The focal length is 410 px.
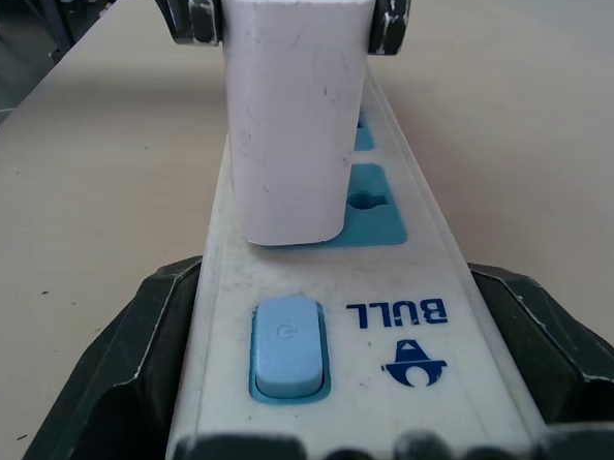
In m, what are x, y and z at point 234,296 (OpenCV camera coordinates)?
(-0.014, 0.013, 0.078)

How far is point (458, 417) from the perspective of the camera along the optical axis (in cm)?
6.2

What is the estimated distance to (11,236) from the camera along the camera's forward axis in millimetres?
141

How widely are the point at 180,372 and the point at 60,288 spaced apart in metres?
0.077

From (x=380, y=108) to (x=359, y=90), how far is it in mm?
78

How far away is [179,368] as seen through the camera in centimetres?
7.1

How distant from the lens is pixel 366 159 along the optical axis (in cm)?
11.5

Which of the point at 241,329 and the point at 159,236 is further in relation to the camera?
the point at 159,236

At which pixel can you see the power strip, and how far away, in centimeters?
(323,296), 7.8 centimeters

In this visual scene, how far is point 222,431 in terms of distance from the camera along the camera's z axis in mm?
60

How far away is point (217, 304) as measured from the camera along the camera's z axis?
2.99 inches

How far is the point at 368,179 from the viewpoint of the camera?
0.107 metres

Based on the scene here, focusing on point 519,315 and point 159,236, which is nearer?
point 519,315

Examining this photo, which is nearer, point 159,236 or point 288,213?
point 288,213

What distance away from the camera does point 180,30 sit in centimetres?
6.8

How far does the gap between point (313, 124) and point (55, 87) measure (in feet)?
0.758

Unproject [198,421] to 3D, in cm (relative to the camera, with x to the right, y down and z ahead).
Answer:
(-1.6, 2.9, 6.1)

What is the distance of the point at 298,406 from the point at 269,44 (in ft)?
0.183
